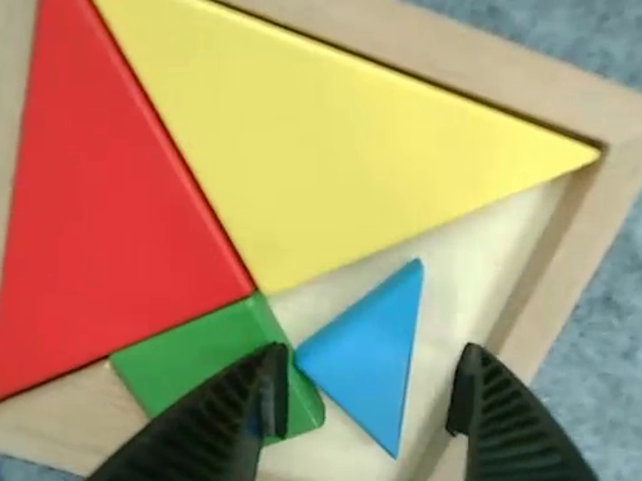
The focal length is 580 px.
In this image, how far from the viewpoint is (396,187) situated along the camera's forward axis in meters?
0.11

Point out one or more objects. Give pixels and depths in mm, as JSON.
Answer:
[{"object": "wooden tray", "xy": [623, 163], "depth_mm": 107}, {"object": "light blue triangle", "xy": [368, 329], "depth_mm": 121}]

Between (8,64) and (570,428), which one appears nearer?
(8,64)

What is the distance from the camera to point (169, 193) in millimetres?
112

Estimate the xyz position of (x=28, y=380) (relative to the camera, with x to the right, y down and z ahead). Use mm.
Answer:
(-65, 31, 130)

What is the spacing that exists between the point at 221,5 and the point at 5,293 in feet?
0.24

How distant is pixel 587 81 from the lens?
10.2 centimetres

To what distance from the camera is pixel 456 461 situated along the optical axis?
136 mm

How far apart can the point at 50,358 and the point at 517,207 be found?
10.4 centimetres

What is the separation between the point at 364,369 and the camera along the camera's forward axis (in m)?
0.12

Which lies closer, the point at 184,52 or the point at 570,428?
the point at 184,52

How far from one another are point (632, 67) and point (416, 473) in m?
0.10

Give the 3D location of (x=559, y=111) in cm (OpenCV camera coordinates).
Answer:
(4.3, -2.3, 10.4)

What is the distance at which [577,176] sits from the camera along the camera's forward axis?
112 mm

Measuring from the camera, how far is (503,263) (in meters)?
0.12

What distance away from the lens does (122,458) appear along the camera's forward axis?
0.09 metres

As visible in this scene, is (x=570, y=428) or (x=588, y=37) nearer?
(x=588, y=37)

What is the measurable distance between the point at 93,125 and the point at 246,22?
0.112 feet
